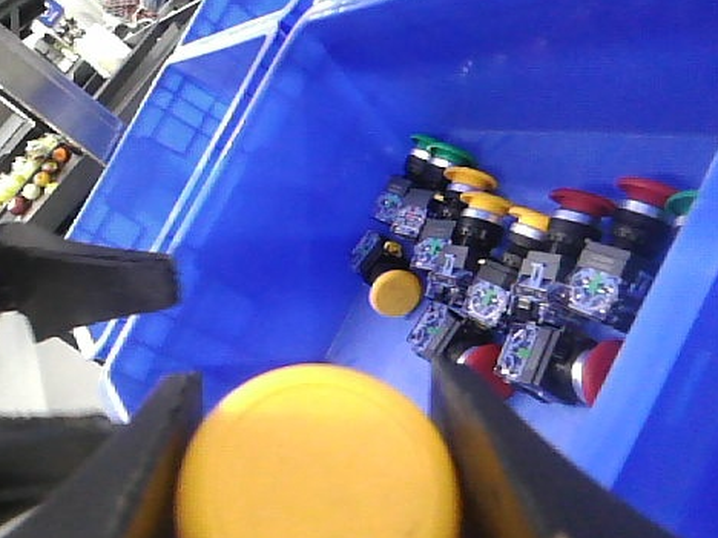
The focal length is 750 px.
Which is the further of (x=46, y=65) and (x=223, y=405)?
(x=46, y=65)

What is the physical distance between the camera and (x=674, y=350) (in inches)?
7.51

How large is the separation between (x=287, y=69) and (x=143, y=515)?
1.655 ft

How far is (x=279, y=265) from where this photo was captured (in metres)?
0.575

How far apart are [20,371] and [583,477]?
20.3 cm

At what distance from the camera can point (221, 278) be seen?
0.557 m

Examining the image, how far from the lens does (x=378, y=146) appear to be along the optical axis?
595 mm

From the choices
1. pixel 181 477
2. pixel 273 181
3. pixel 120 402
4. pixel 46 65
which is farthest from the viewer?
pixel 46 65

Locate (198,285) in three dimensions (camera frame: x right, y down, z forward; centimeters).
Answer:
(-11.8, 1.3, 55.0)

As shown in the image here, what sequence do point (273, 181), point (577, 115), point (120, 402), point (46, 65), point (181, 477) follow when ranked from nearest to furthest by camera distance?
1. point (181, 477)
2. point (577, 115)
3. point (120, 402)
4. point (273, 181)
5. point (46, 65)

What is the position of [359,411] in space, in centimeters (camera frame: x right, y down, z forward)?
(0.0, 1.9, 10.1)

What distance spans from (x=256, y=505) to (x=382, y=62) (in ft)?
1.560

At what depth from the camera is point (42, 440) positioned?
0.662 ft

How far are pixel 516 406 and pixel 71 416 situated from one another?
27.4 cm

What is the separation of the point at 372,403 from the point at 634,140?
38.4 centimetres

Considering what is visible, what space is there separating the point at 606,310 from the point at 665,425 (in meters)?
0.190

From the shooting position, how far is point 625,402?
19.6cm

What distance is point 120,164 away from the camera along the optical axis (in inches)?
34.98

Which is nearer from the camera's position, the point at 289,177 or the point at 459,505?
the point at 459,505

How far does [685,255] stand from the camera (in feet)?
0.649

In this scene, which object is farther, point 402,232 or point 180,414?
point 402,232

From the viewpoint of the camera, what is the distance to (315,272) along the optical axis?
0.589m

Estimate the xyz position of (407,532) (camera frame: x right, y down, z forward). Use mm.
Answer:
(6, 31, 92)
